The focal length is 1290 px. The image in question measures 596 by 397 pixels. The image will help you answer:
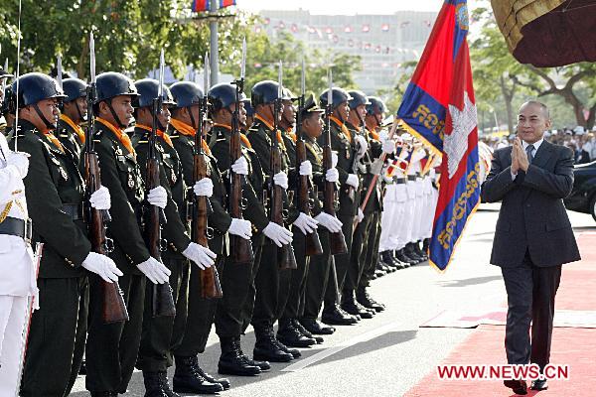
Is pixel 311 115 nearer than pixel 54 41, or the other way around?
pixel 311 115

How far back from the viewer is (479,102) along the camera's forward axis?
69.8 metres

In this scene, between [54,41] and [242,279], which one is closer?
[242,279]

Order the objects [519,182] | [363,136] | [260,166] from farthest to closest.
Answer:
[363,136]
[260,166]
[519,182]

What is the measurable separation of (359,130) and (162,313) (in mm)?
5562

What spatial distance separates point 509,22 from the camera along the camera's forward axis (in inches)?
243

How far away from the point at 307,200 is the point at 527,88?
145 feet

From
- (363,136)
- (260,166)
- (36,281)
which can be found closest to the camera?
(36,281)

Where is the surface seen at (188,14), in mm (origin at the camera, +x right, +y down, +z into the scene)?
(-1664, -2794, 19516)

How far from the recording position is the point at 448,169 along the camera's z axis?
11.1 m

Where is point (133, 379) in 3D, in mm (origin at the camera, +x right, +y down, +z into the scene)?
(-1101, 1214, 8617)

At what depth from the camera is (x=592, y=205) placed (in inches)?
946

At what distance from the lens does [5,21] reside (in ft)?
50.0

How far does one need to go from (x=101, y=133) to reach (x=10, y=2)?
843 cm

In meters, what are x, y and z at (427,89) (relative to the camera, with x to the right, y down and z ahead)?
(1.17, -0.99, 11.66)

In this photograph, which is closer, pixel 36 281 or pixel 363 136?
pixel 36 281

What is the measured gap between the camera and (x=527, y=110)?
8062 mm

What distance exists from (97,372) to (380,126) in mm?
8286

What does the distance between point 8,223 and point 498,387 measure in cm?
352

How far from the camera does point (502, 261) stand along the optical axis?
26.3 feet

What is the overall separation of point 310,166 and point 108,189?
3.25 meters

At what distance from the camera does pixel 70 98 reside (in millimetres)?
8523

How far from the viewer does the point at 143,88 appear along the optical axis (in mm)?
8109
